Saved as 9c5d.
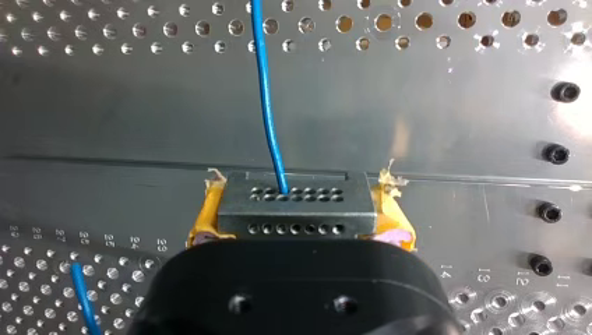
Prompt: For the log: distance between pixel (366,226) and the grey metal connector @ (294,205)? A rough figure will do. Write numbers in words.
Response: twenty millimetres

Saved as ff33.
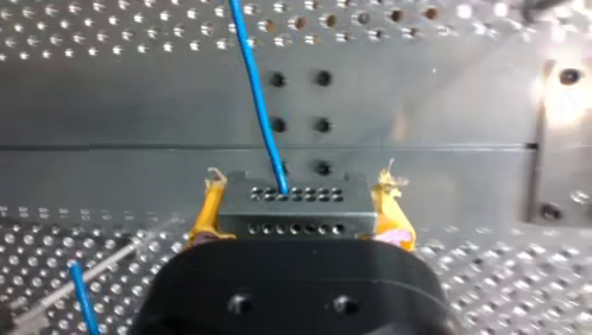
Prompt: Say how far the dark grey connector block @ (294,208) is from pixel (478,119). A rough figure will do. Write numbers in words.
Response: one hundred ninety millimetres

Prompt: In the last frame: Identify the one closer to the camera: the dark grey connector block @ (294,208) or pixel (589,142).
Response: the dark grey connector block @ (294,208)

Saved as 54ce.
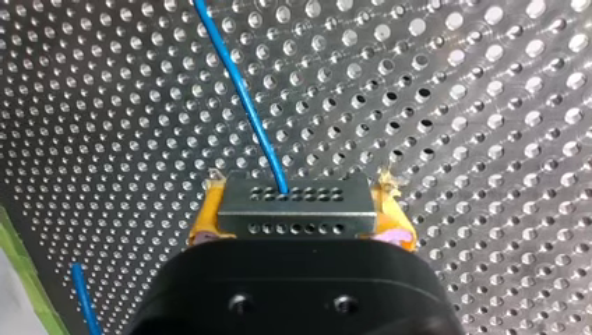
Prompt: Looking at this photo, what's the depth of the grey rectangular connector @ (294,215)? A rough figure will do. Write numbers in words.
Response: one hundred nine millimetres

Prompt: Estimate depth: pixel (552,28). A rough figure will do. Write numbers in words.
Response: two hundred nineteen millimetres

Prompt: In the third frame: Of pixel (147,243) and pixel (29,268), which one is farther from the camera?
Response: pixel (29,268)

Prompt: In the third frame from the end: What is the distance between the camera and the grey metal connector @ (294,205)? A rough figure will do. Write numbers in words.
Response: one hundred eleven millimetres

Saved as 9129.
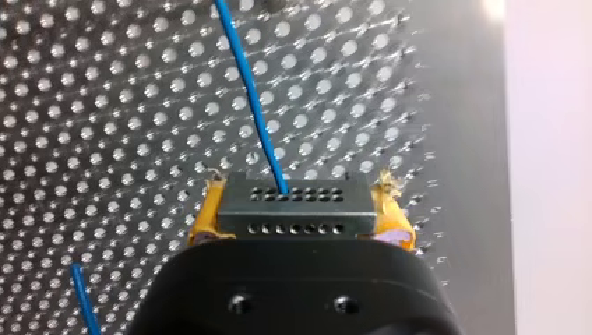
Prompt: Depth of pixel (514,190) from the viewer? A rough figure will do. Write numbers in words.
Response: two hundred eighty-eight millimetres

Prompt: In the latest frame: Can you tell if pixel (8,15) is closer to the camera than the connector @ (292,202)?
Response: no

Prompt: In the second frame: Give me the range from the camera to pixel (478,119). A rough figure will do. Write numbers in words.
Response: two hundred fifty-seven millimetres

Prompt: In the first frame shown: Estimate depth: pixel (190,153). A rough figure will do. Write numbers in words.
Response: two hundred fifty-eight millimetres

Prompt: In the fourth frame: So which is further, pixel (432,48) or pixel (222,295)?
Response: pixel (432,48)

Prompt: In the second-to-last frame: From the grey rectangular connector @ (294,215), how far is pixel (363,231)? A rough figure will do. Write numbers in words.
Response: nineteen millimetres

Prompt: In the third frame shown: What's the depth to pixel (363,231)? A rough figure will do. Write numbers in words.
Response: one hundred ten millimetres

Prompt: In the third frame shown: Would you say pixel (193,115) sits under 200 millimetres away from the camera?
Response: no

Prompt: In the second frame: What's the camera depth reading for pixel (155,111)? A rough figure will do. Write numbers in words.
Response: three hundred five millimetres

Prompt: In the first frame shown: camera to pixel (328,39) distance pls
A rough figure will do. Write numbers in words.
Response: two hundred twenty-three millimetres

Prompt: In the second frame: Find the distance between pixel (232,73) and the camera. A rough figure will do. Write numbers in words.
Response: two hundred eighty-five millimetres

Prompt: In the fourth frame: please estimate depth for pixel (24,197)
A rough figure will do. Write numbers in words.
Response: three hundred forty-three millimetres

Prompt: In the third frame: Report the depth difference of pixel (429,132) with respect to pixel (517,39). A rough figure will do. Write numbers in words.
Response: forty millimetres

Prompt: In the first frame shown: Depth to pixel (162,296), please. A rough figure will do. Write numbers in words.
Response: seventy-five millimetres

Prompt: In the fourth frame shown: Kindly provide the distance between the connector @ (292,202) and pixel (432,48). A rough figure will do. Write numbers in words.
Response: one hundred ninety millimetres

